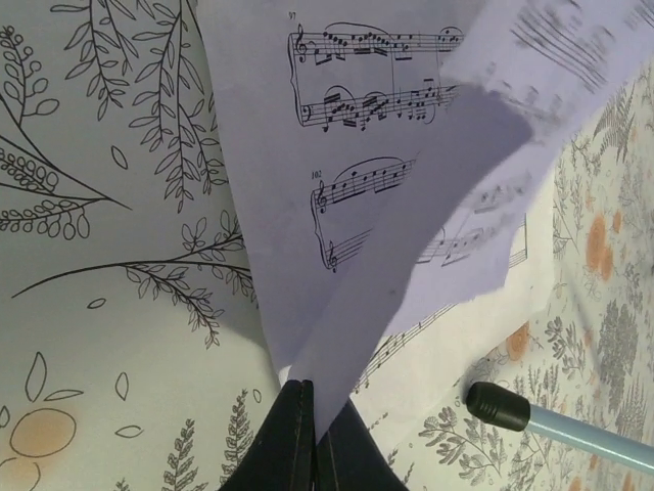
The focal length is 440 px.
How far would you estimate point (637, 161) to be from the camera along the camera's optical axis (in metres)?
0.418

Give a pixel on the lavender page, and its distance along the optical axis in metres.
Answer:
(280,153), 0.128 metres

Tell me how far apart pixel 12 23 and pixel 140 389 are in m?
0.085

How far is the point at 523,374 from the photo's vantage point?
0.920 ft

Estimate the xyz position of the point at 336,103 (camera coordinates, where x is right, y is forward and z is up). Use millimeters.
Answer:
(3, 140, 45)

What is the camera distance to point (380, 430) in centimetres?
17.9

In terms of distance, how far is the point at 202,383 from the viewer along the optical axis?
0.121 meters

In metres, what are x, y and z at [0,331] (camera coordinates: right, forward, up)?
(-0.067, 0.086, -0.018)

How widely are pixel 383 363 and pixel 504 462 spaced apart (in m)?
0.157

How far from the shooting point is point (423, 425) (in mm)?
205

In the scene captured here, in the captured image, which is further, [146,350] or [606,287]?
[606,287]

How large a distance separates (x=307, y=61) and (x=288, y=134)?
23 millimetres

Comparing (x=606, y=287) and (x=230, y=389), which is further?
(x=606, y=287)

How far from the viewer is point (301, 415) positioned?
76 mm

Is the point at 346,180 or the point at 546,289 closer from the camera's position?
the point at 346,180

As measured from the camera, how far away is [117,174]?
0.099 metres

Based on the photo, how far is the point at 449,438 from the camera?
0.222 meters

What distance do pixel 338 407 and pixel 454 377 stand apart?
0.158 meters
